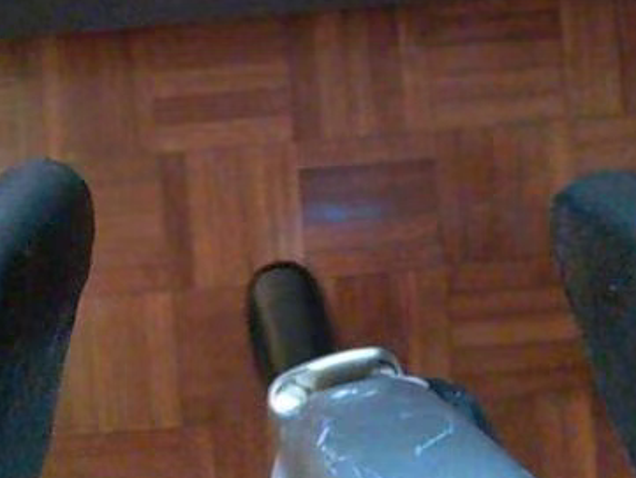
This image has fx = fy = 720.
Q1. does the wood floor at (409, 147) sit further than 300 mm away from the lens
A1. yes

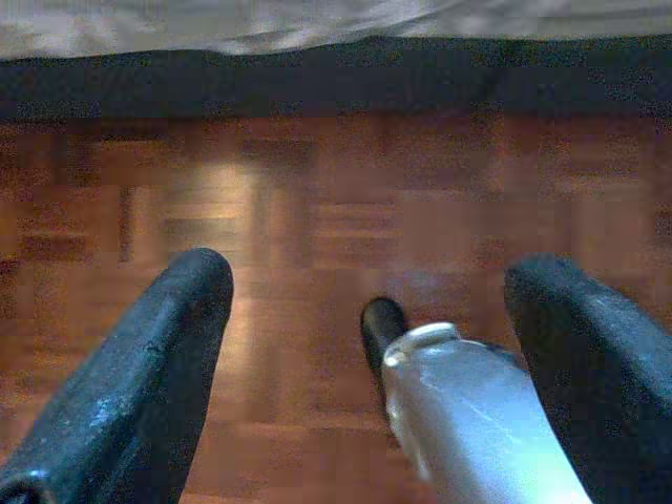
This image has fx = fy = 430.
Q2. does pixel (41, 64) sit further than 1000 mm away from the lens
A2. no

